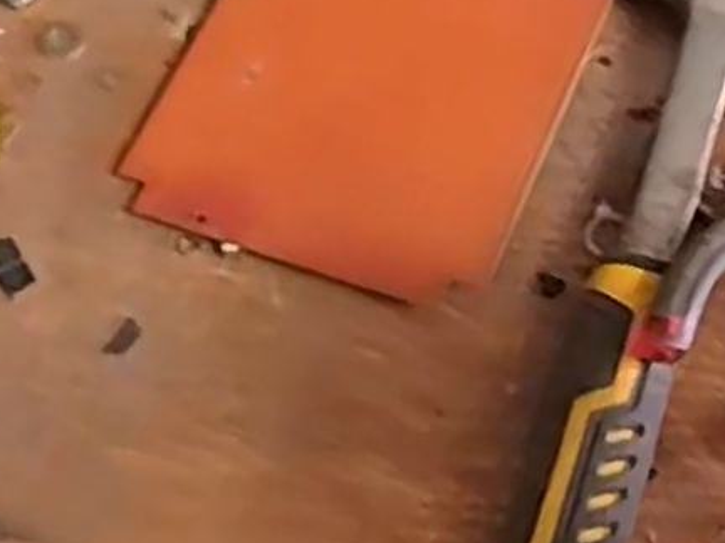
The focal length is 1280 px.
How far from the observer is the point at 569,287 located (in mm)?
392

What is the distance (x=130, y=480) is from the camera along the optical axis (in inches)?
14.76

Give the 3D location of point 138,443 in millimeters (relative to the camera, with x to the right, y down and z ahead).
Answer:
(-66, 51, 381)

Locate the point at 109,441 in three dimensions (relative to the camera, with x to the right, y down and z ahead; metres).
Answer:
(-0.074, 0.050, 0.382)

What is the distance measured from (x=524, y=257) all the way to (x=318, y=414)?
0.263 ft

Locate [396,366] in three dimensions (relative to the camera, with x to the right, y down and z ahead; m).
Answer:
(0.010, 0.029, 0.385)

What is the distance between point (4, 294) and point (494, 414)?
0.156 m

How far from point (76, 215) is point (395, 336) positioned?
0.111 metres

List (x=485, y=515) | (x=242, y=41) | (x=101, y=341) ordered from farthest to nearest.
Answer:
(x=242, y=41) → (x=101, y=341) → (x=485, y=515)

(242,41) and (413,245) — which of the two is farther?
(242,41)

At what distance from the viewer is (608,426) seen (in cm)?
35.0

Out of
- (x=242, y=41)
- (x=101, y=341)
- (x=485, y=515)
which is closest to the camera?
(x=485, y=515)

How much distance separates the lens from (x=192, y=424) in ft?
1.256

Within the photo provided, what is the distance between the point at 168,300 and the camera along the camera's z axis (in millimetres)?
403

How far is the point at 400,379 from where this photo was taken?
0.383 meters

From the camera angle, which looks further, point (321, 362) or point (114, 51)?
point (114, 51)

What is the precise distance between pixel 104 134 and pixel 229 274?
0.069m

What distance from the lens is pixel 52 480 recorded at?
0.375 m

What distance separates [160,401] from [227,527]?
46 millimetres

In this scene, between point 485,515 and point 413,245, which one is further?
point 413,245

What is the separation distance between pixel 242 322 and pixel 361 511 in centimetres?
7.2

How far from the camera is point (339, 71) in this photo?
434 millimetres

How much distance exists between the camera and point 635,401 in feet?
1.160
